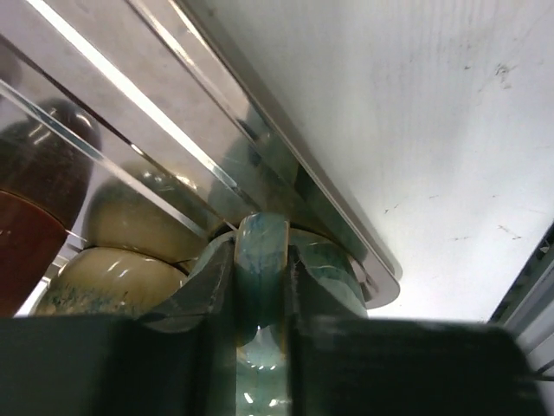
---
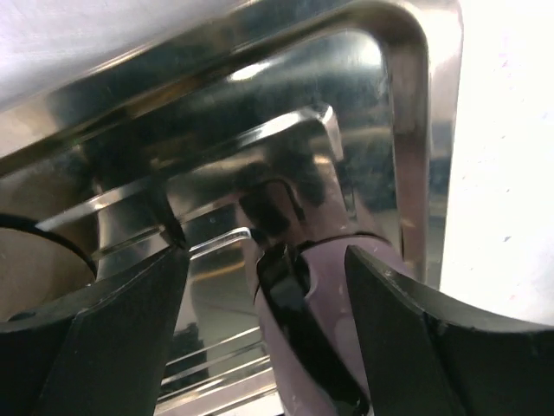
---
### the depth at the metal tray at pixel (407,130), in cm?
13.3cm

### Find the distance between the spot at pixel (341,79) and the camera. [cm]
11.6cm

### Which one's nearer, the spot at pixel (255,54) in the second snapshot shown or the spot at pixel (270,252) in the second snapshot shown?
the spot at pixel (255,54) in the second snapshot shown

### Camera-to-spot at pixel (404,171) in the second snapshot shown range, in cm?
15.0cm

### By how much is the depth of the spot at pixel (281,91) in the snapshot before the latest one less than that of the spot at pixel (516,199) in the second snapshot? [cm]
8.3cm

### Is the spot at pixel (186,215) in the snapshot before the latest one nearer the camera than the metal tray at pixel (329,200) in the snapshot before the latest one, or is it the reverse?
the metal tray at pixel (329,200) in the snapshot before the latest one

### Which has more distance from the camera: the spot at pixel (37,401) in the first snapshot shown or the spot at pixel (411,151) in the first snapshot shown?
the spot at pixel (411,151) in the first snapshot shown

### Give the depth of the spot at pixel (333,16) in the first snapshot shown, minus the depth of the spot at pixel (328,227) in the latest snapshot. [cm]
-7.8cm

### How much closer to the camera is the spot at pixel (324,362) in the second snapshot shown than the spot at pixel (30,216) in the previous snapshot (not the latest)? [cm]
6.4cm

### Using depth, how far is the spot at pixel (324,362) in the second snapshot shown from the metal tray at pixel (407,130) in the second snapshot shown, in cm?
9.3cm

